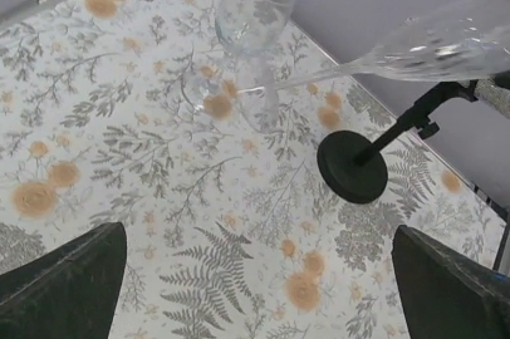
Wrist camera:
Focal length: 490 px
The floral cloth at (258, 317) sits 42.1 centimeters from the gripper's fingertips.
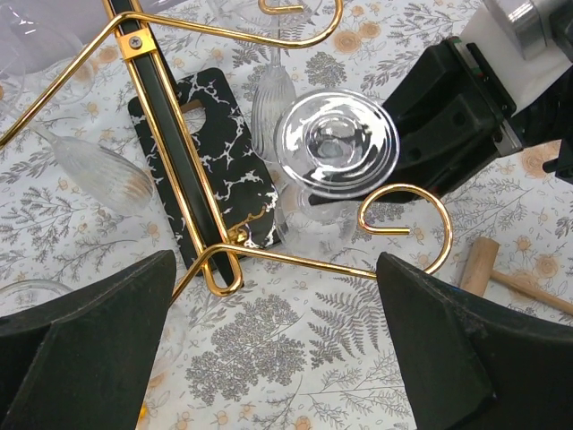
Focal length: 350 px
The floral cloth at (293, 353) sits 30.7 centimeters from the gripper's fingertips.
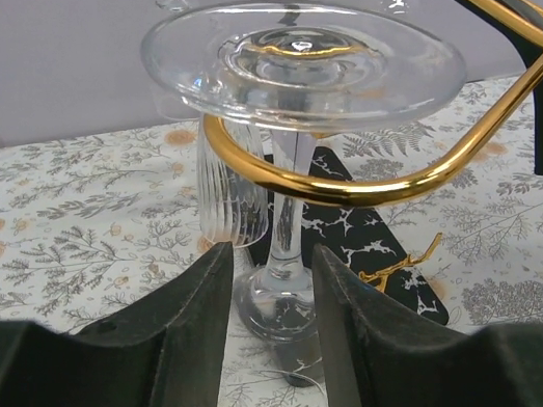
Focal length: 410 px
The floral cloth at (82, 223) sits 34.0 centimeters from the gripper's fingertips.
